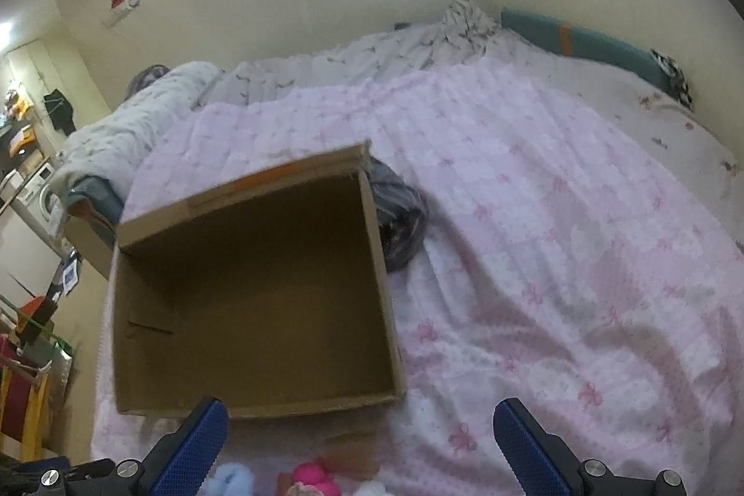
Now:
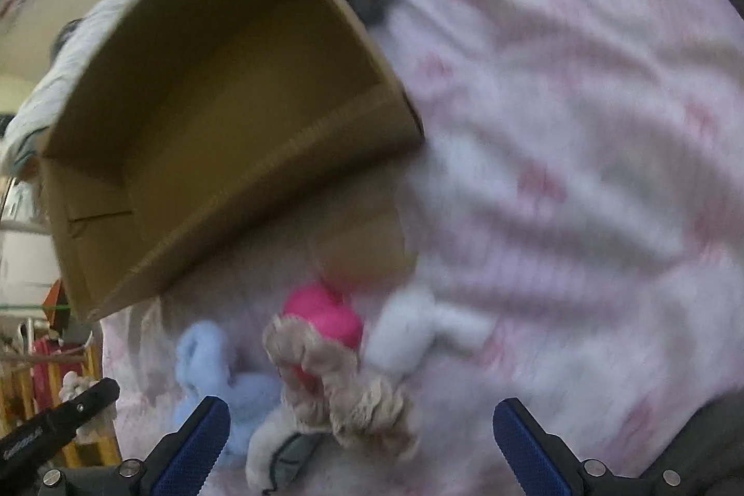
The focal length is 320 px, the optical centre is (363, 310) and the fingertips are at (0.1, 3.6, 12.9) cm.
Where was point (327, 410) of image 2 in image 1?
out of view
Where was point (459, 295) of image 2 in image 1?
[400, 490]
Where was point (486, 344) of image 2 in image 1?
out of view
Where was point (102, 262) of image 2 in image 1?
[145, 372]
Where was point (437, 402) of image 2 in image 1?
out of view
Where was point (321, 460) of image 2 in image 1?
out of view
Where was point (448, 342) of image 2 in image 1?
out of view
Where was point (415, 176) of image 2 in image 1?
[392, 420]
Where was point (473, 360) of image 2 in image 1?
out of view
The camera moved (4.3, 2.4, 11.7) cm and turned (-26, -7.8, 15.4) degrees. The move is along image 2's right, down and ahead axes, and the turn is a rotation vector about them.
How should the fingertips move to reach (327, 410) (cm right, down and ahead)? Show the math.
Same point in image 1: out of view, so can't triangulate
Estimated depth ≈ 14.4 cm
Right of the camera ≈ -1.6 cm
Down from the camera ≈ 4.7 cm
Offset = (right, down, depth) - fingertips = (-1.6, 4.7, 14.4) - (0.1, 3.6, 12.9) = (-1.7, 1.1, 1.5) cm
Between the fingers? maybe
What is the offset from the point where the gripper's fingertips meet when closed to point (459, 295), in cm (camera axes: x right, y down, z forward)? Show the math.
Same point in image 1: (400, 490)
Lens distortion: too large to triangulate
Estimated depth ≈ 14.4 cm
Right of the camera ≈ 4.5 cm
Down from the camera ≈ -0.7 cm
Offset = (right, down, depth) - fingertips = (4.5, -0.7, 14.4) - (0.1, 3.6, 12.9) = (4.4, -4.3, 1.5) cm
Between the fingers? no
